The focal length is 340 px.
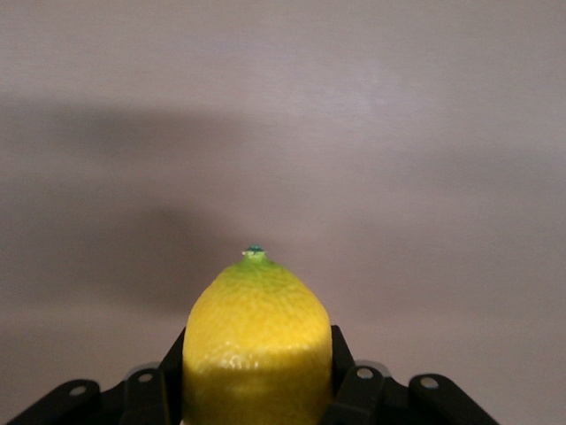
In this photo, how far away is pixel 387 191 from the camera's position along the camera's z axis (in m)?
0.256

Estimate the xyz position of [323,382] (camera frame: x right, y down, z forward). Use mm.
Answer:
(13, 59, 118)

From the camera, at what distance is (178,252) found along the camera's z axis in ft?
0.817

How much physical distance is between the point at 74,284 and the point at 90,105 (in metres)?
0.127

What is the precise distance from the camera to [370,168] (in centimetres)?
24.9

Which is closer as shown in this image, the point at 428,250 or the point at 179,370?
the point at 179,370

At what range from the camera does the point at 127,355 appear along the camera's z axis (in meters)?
0.267

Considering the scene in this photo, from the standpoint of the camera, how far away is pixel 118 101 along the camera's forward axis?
0.217 meters

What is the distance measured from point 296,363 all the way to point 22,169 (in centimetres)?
22.0

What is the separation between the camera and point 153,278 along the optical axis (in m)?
0.252

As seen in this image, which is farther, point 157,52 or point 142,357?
point 142,357

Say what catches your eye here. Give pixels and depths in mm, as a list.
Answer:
- lemon [256, 350]: 113 mm

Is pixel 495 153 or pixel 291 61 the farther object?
pixel 495 153

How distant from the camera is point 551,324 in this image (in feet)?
1.020

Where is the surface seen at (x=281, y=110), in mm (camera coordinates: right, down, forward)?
(-2, -70, 231)

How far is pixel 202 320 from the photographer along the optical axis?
0.123 metres

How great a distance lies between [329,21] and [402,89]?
2.66 inches

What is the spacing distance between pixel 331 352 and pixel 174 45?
19.8cm
